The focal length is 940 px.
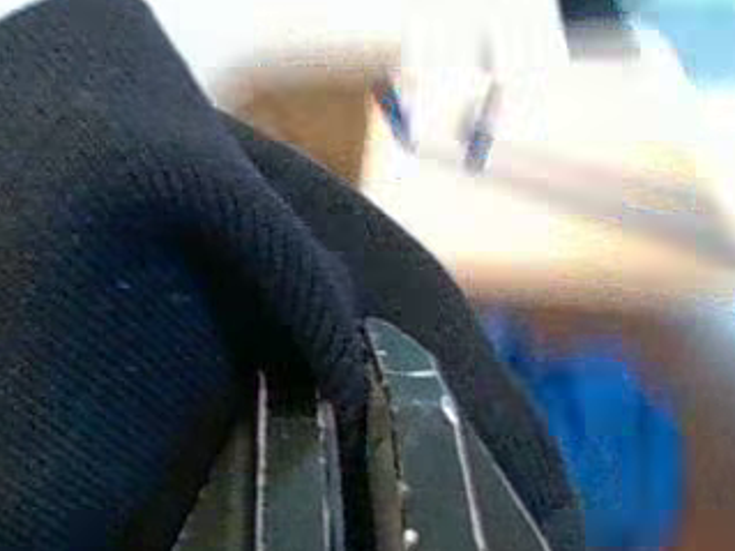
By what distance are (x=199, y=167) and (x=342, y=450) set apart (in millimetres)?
29

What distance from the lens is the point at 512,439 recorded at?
0.390 ft

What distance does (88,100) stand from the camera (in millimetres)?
92

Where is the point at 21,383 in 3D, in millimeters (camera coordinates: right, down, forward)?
(-31, 10, 81)

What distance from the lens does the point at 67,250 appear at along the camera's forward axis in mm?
83

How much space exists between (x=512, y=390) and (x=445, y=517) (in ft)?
0.185

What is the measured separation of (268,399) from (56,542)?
0.93 inches

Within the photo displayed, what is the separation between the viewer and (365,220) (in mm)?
135

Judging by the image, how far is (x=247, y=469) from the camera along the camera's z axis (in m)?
0.076

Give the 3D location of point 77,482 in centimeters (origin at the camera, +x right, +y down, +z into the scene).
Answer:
(-2.6, 1.9, 8.3)

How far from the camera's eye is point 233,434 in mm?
79

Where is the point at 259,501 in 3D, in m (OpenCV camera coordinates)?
(-0.009, 0.018, 0.074)

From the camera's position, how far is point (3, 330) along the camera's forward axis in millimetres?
82

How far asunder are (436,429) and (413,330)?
0.133 feet

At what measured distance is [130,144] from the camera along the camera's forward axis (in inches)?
3.41

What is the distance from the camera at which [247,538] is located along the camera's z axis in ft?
0.234
